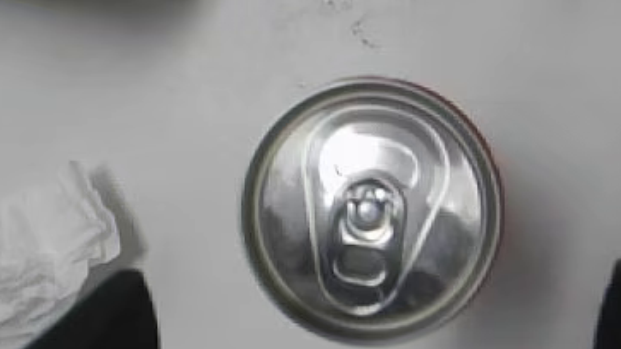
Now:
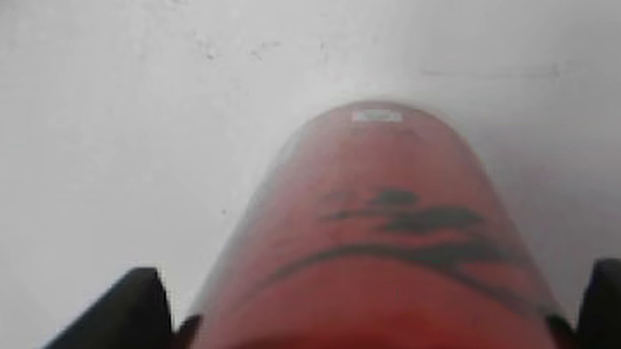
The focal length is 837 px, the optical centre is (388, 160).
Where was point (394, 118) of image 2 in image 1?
hidden
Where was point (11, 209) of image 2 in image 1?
[167, 181]
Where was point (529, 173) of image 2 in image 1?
[504, 168]
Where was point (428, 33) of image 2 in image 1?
[439, 74]
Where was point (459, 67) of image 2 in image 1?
[458, 96]
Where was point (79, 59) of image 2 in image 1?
[221, 85]
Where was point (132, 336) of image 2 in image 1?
on the gripper
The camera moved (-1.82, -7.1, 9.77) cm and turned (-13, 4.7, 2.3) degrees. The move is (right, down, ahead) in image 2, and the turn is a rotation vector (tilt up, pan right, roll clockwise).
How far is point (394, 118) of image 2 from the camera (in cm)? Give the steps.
In image 1: hidden, so can't triangulate
Estimated depth ≈ 18.7 cm
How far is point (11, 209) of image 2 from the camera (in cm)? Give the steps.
In image 1: (167, 181)
Lens distortion: small
With the camera's turn undone = (167, 181) rotated by (13, -4.7, -2.3) degrees = (84, -2)
Parallax in y = -2 - 209 = -211 px
Pixels from centre = -2 - 160 = -162 px
Depth = (focal length * move down - pixels from centre * move ahead) / parallax = (837 * (-7.1) - (-162) * 9.77) / (-211) = (-5942.7 - (-1582.74)) / (-211) = -4359.96 / (-211) = 20.7 cm
